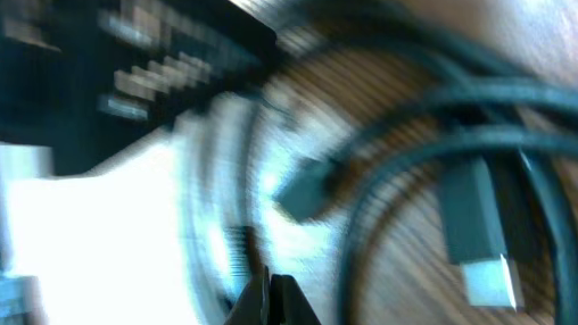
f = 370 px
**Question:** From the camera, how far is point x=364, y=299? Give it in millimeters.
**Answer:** 116 millimeters

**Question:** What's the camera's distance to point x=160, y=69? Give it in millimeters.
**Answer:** 103 millimeters

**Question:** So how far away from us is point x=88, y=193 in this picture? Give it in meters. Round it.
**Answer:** 0.29 meters

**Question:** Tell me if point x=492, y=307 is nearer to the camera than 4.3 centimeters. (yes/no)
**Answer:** No

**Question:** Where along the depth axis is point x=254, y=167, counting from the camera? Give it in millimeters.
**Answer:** 153 millimeters

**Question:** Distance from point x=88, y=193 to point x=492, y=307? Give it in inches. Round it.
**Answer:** 11 inches

